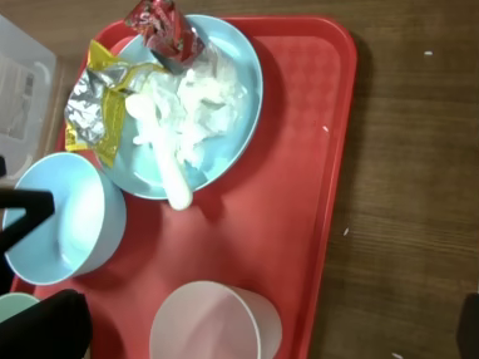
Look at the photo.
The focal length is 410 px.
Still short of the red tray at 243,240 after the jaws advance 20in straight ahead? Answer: no
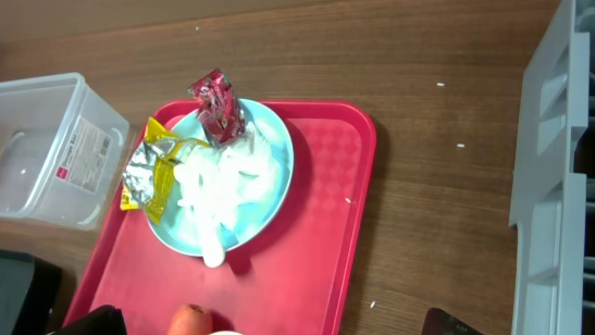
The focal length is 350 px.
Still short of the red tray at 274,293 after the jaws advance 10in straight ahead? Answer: no
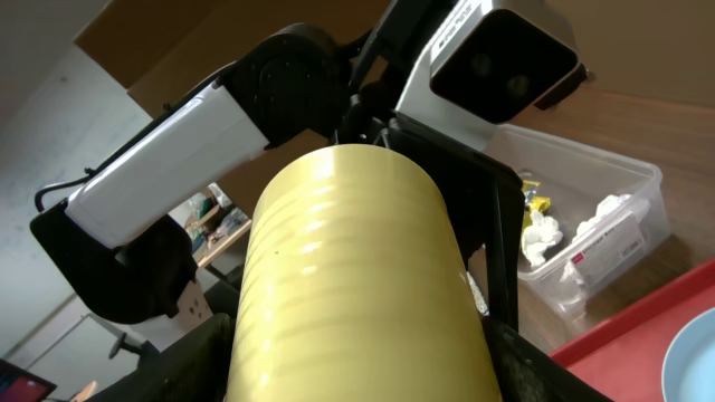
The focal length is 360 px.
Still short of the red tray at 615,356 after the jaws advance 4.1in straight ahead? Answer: yes
